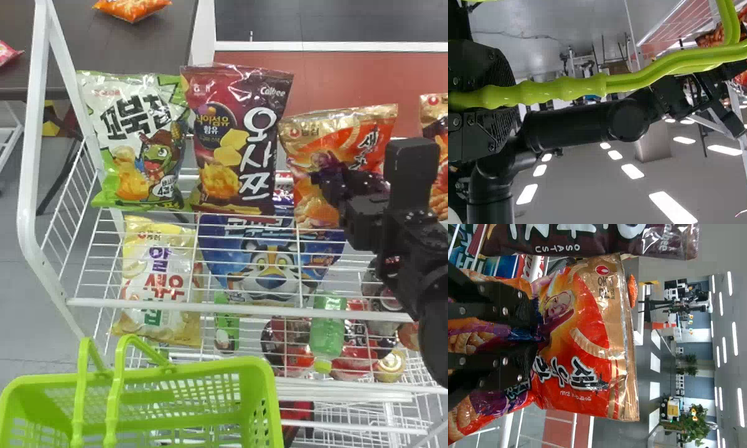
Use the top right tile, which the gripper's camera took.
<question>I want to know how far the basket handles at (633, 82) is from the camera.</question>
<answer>It's 0.160 m away.</answer>
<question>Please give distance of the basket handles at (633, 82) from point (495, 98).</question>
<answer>Best guess: 0.080 m.</answer>
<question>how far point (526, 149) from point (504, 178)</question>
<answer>It's about 0.056 m.</answer>
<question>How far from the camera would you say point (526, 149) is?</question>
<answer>0.448 m or so.</answer>
